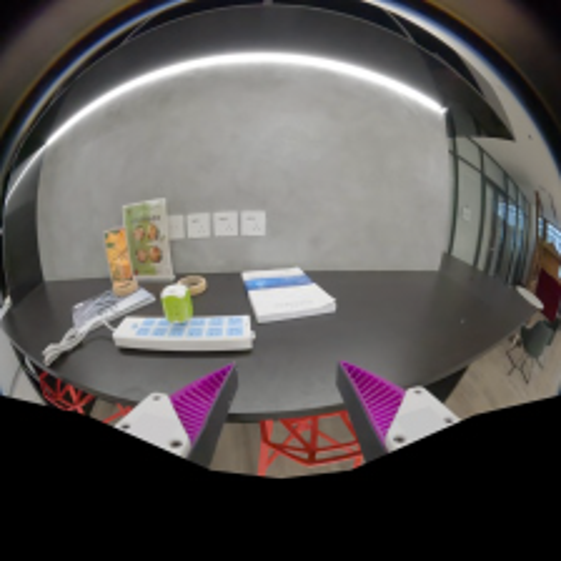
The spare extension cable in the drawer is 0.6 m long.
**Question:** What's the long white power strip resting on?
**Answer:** the dark tabletop

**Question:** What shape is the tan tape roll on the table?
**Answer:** a round ring

**Question:** I'm checking: the white power strip seen at <184, 334> further than 0.7m from the camera?
**Answer:** No.

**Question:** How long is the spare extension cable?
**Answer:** The spare extension cable is 0.6 m long.

**Question:** How far off is the standing card seen at <151, 234> from the spot seen at <176, 304> in meters?
**Answer:** About 0.44m.

**Question:** Can you tell me which is farther away, the standing card seen at <151, 234> or the dark table seen at <376, 326>?
**Answer:** Looks like the standing card.

**Question:** What's the camera depth reading for the red stool seen at <309, 454> in meters?
**Answer:** Roughly 0.42m.

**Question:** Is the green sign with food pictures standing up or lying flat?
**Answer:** standing upright

